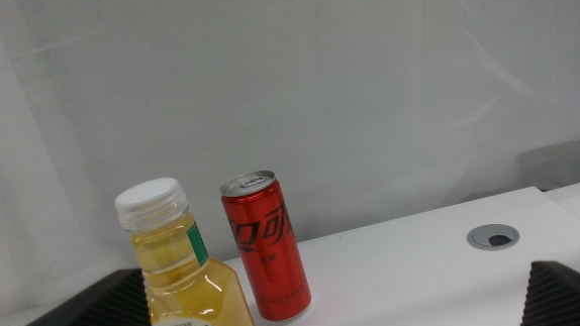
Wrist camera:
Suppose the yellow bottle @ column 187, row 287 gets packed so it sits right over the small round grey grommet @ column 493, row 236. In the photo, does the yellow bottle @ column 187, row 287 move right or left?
Right.
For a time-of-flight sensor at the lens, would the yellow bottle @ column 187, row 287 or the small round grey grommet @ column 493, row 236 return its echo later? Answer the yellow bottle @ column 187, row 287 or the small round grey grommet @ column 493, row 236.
The small round grey grommet.
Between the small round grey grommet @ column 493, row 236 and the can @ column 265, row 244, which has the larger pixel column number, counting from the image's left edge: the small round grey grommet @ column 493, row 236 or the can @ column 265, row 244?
The small round grey grommet.
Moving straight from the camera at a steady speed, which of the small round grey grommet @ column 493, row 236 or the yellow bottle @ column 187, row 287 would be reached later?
The small round grey grommet.
